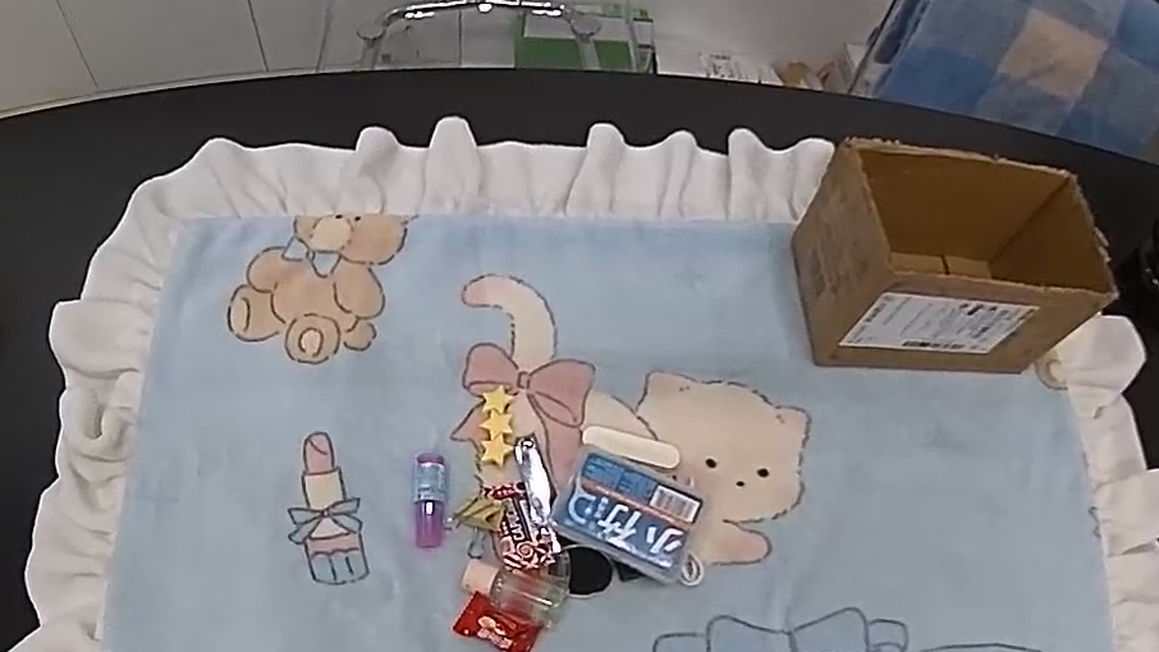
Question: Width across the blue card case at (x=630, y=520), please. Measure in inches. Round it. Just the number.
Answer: 3

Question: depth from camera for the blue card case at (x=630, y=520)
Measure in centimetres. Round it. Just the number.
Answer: 41

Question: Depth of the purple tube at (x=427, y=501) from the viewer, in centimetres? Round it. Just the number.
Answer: 44

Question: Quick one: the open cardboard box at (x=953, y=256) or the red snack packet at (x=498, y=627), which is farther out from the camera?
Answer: open cardboard box

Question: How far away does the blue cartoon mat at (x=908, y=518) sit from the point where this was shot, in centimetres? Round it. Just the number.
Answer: 45

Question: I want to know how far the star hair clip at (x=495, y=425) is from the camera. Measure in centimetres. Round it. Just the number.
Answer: 46

